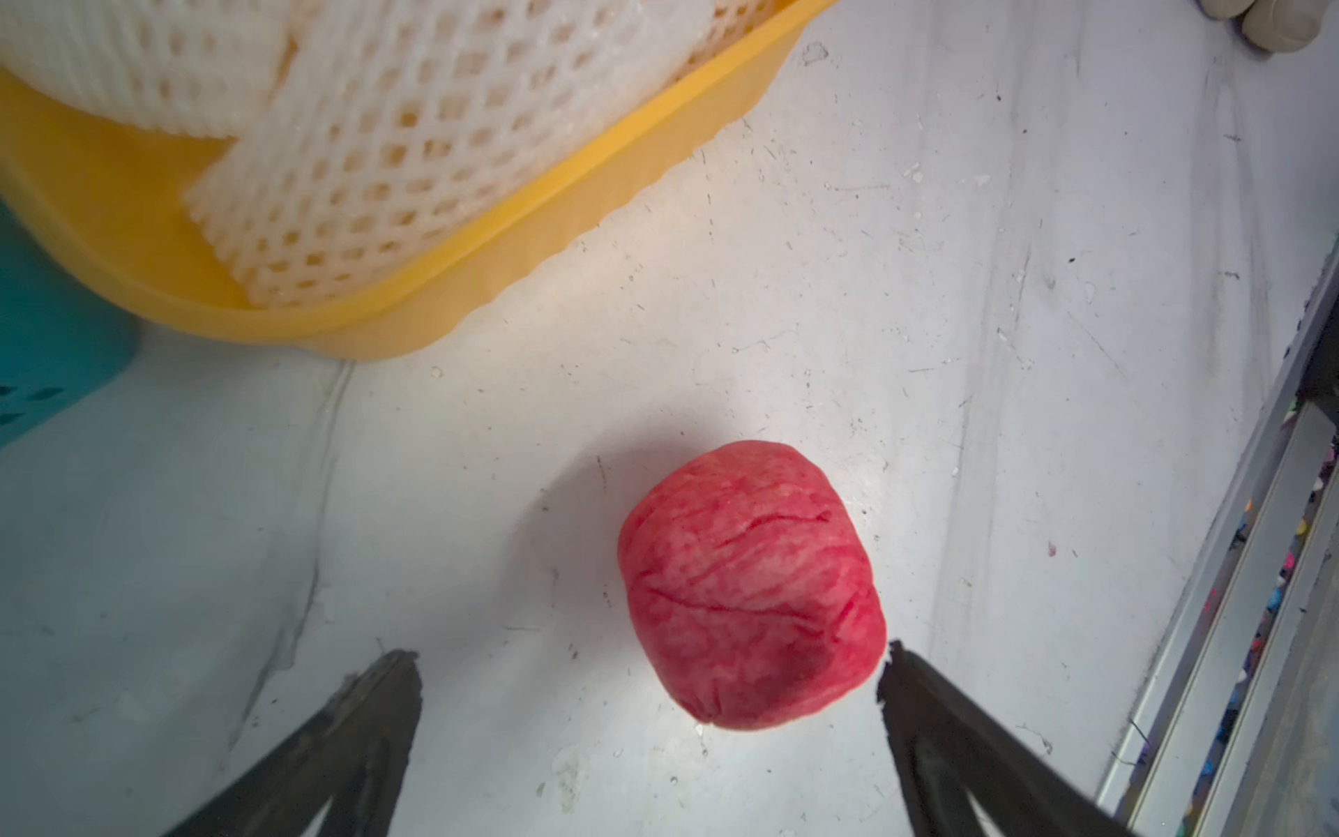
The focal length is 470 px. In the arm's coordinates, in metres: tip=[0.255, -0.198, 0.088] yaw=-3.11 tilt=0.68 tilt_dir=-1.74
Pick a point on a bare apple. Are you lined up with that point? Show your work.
Bare apple: pixel (750, 586)
Going straight down, the gripper lands at: (644, 647)
Error right in the image: about 0.023 m
Error up in the image: about 0.015 m
Image right, in the arm's axes = (cos(yaw), sin(yaw)) = (cos(-3.11), sin(-3.11)) = (-1.000, -0.032)
Image up, in the arm's axes = (-sin(yaw), cos(yaw)) = (0.032, -1.000)
Move = error right * image right + error up * image up = 0.023 * (-1.000, -0.032) + 0.015 * (0.032, -1.000) = (-0.023, -0.016) m
New position = tip + move = (0.255, -0.198) + (-0.023, -0.016) = (0.232, -0.214) m
Length of the move = sqrt((-0.023)^2 + (-0.016)^2) = 0.028 m
Lined up (within 0.02 m)? 0.028 >= 0.02, so no
